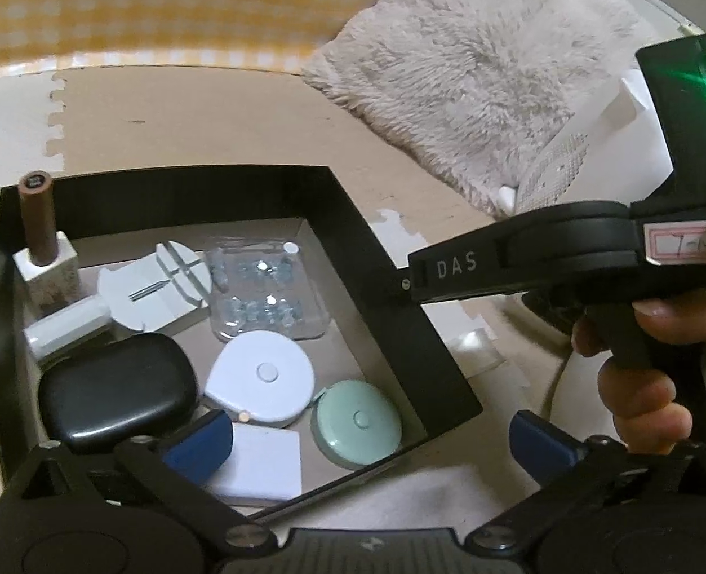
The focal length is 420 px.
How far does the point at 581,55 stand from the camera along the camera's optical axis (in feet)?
1.166

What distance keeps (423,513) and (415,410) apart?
0.061m

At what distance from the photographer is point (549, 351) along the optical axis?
1.173ft

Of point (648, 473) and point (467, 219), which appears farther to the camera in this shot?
point (467, 219)

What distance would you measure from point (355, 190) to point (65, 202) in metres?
0.260

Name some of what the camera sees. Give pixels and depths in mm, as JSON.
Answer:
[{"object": "brown-capped bottle", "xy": [36, 219], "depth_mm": 143}, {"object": "white flat block", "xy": [262, 468], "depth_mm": 168}, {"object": "fluffy grey cushion", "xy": [474, 68], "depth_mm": 398}, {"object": "mint tape measure", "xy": [358, 422], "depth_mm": 213}, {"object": "white tape measure", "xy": [262, 375], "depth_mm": 205}, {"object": "black open box", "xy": [372, 254], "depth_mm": 234}]

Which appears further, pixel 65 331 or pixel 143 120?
pixel 143 120

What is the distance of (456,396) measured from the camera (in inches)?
7.68

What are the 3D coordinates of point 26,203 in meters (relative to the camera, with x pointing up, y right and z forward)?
(0.037, -0.137, 0.135)

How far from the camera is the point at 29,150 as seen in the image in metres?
0.251

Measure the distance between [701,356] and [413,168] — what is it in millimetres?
392

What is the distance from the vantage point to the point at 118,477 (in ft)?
0.260

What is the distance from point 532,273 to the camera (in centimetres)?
11.4

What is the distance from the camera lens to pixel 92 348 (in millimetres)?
179

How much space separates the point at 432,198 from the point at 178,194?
28.6 cm

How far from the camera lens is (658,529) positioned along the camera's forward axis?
0.157 ft

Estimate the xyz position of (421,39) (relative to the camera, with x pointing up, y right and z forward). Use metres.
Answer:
(0.282, 0.074, 0.412)

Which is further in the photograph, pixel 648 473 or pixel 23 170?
pixel 23 170
